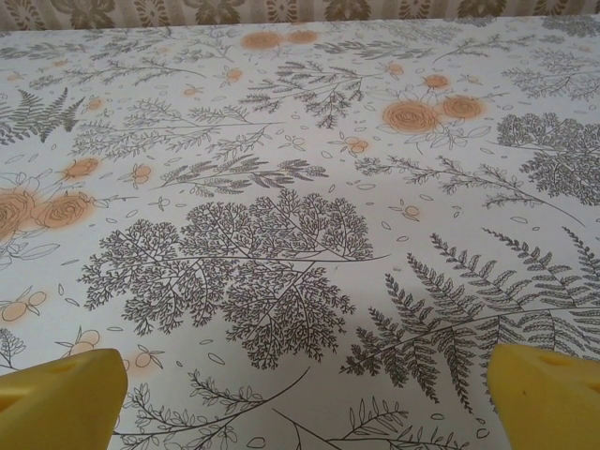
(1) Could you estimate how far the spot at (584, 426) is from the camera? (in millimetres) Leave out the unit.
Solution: 64
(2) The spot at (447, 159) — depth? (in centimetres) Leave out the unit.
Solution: 23.9
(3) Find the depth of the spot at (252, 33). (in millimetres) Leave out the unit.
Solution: 372
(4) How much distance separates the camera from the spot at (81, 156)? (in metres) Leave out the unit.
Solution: 0.258
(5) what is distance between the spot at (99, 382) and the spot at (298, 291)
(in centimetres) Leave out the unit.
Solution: 10.9
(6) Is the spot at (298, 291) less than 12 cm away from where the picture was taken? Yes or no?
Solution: no
